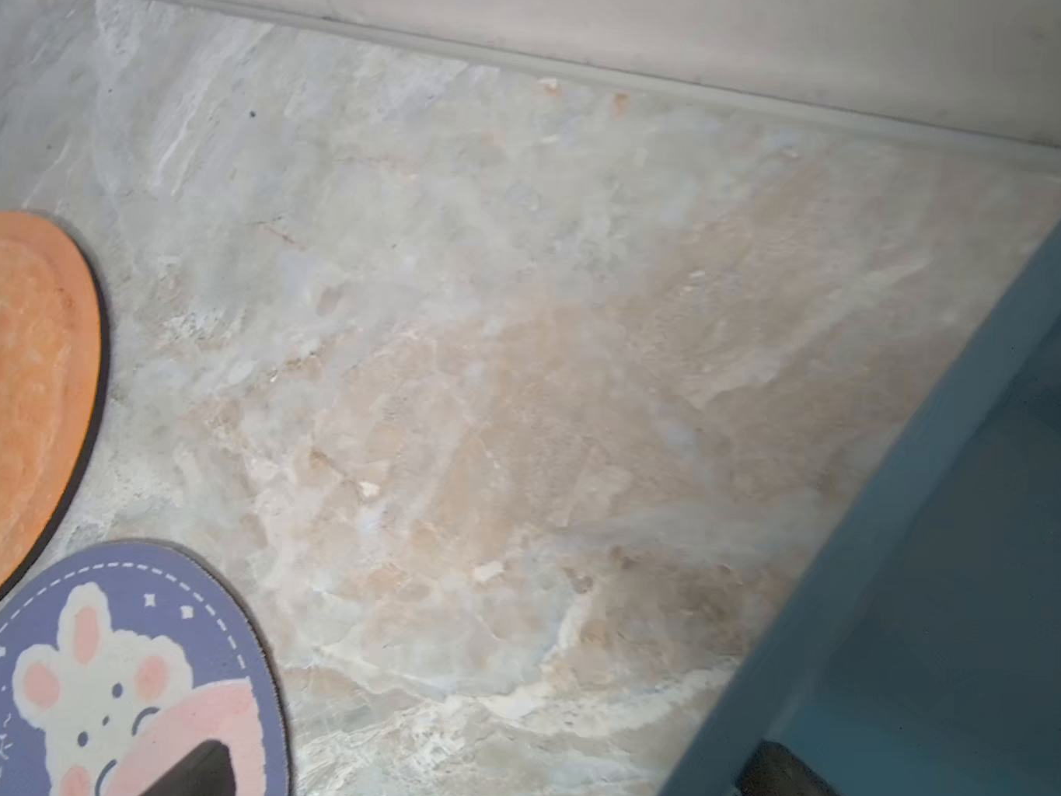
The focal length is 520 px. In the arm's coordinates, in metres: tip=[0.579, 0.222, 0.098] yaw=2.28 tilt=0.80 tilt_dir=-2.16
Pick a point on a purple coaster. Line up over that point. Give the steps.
Purple coaster: at (114, 666)
Going straight down, the gripper lands at: (547, 709)
Offset right in the picture: about -0.181 m
Offset up in the picture: about 0.006 m
Picture right, in the arm's axes = (cos(yaw), sin(yaw)) = (cos(2.28), sin(2.28)) = (-0.651, 0.759)
Picture up, in the arm's axes = (-sin(yaw), cos(yaw)) = (-0.759, -0.651)
Move = offset right * picture right + offset up * picture up = -0.181 * (-0.651, 0.759) + 0.006 * (-0.759, -0.651) = (0.113, -0.141) m
Target = tip + move = (0.579, 0.222) + (0.113, -0.141) = (0.692, 0.081) m
Distance to move = sqrt(0.113^2 + (-0.141)^2) = 0.181 m
Lined up already (within 0.02 m)? 0.181 >= 0.02, so no
